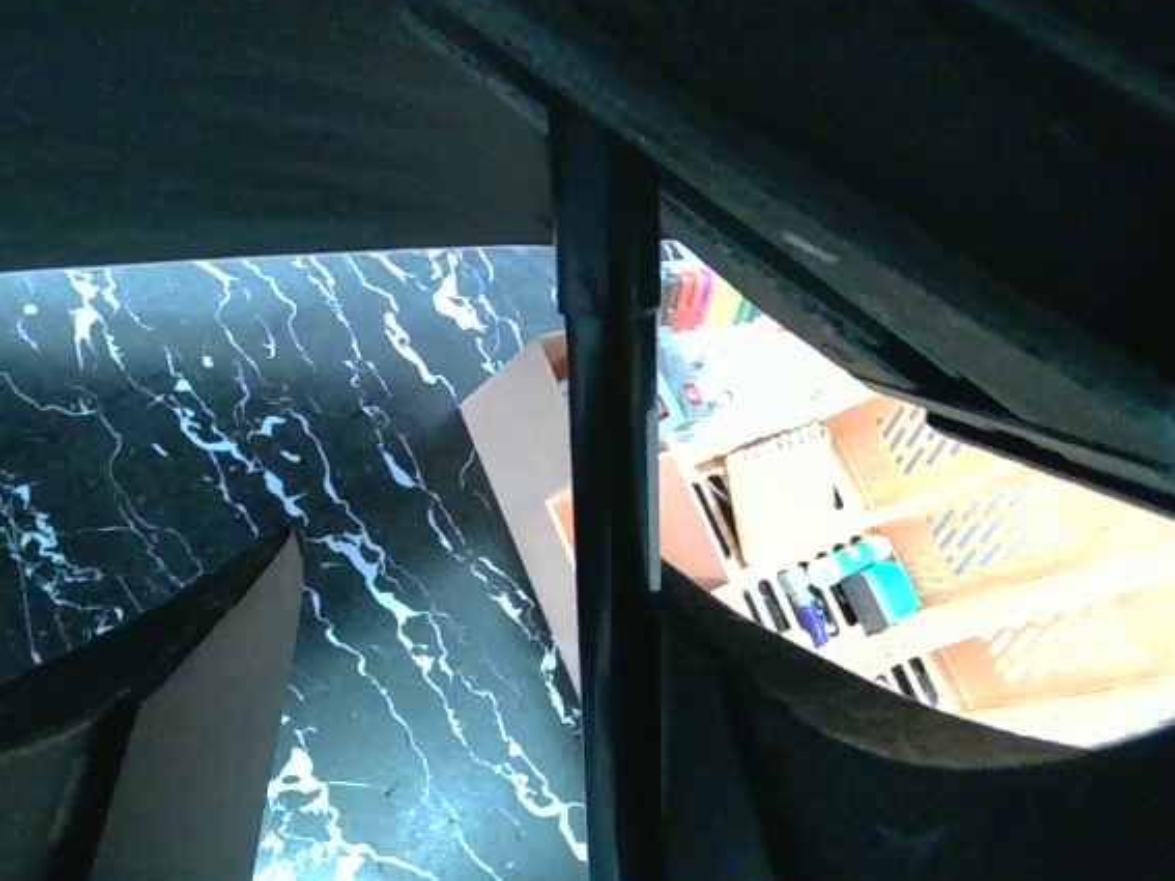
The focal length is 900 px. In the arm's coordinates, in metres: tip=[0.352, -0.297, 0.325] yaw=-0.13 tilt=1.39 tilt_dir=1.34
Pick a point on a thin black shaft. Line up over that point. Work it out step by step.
Thin black shaft: at (604, 175)
Where the gripper would land: (448, 558)
Error right in the picture ≈ -0.020 m (measured parallel to the ground, though from here the point appears right of the landing spot)
Error up in the picture ≈ 0.015 m
Picture right, in the arm's axes = (cos(yaw), sin(yaw)) = (cos(-0.13), sin(-0.13)) = (0.992, -0.130)
Picture up, in the arm's axes = (-sin(yaw), cos(yaw)) = (0.130, 0.992)
Move = error right × picture right + error up × picture up = -0.020 × (0.992, -0.130) + 0.015 × (0.130, 0.992) = (-0.018, 0.017) m
New position = tip + move = (0.352, -0.297) + (-0.018, 0.017) = (0.334, -0.280) m
Distance to move = √((-0.018)² + 0.017²) = 0.025 m
Lined up already (within 0.02 m)? 0.025 ≥ 0.02, so no
